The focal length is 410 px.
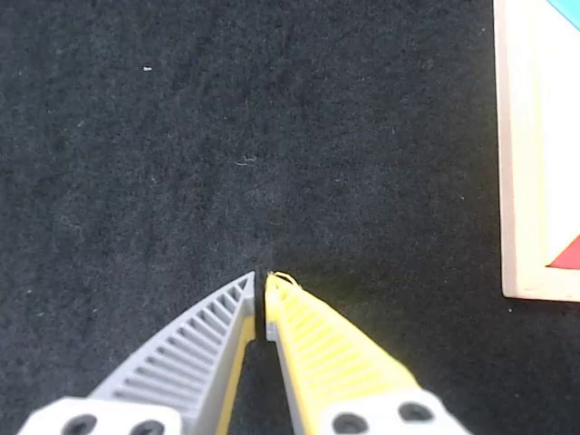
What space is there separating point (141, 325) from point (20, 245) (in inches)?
1.93

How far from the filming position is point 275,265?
0.451 feet

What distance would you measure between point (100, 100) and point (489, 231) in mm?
141

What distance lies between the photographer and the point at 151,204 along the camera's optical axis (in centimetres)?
14.0

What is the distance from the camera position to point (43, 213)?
0.139 m

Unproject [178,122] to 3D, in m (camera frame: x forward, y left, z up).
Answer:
(0.143, 0.035, 0.031)

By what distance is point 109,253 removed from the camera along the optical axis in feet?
0.452

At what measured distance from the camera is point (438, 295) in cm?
13.8

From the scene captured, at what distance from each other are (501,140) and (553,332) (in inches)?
2.62

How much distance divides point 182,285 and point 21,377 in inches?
2.33

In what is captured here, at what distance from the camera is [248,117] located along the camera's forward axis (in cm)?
14.3

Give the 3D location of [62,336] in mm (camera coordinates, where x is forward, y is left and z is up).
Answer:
(135, 71, -40)

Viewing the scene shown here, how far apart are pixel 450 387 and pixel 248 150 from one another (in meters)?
0.102

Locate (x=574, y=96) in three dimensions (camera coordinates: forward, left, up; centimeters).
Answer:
(14.5, -10.3, 4.1)

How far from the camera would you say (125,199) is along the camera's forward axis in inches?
5.50

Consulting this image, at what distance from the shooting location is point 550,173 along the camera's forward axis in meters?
0.142

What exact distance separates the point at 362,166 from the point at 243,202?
43 mm

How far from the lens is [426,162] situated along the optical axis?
0.468 feet
